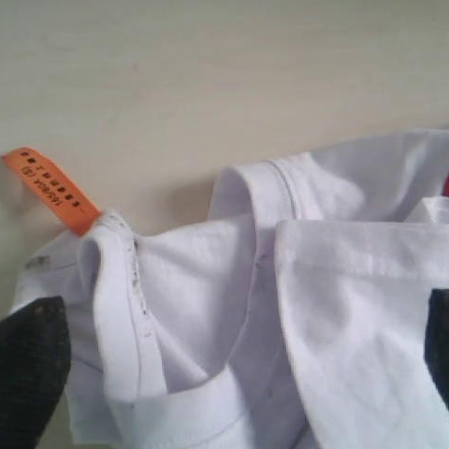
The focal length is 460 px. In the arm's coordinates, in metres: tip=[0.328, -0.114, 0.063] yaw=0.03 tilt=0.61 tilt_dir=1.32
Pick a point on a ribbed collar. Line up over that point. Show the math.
Ribbed collar: at (179, 412)
Spot straight below the gripper: (209, 319)
Offset right in the image ~ -0.014 m
Offset up in the image ~ -0.030 m
Image right, in the arm's axes = (cos(yaw), sin(yaw)) = (cos(0.03), sin(0.03)) = (1.000, 0.030)
Image up, in the arm's axes = (-sin(yaw), cos(yaw)) = (-0.030, 1.000)
Move = offset right * image right + offset up * image up = -0.014 * (1.000, 0.030) + (-0.030) * (-0.030, 1.000) = (-0.013, -0.030) m
Target = tip + move = (0.328, -0.114) + (-0.013, -0.030) = (0.315, -0.144) m
Length of the move = sqrt((-0.013)**2 + (-0.030)**2) = 0.033 m
Already lined up (within 0.02 m)? 0.033 >= 0.02, so no
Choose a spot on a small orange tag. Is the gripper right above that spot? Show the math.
Small orange tag: at (51, 190)
Spot straight below the gripper: (209, 319)
Offset right in the image ~ -0.067 m
Offset up in the image ~ 0.053 m
Image right, in the arm's axes = (cos(yaw), sin(yaw)) = (cos(0.03), sin(0.03)) = (1.000, 0.030)
Image up, in the arm's axes = (-sin(yaw), cos(yaw)) = (-0.030, 1.000)
Move = offset right * image right + offset up * image up = -0.067 * (1.000, 0.030) + 0.053 * (-0.030, 1.000) = (-0.069, 0.051) m
Target = tip + move = (0.328, -0.114) + (-0.069, 0.051) = (0.259, -0.063) m
Length of the move = sqrt((-0.069)**2 + 0.051**2) = 0.086 m
Lined up (within 0.02 m)? 0.086 >= 0.02, so no
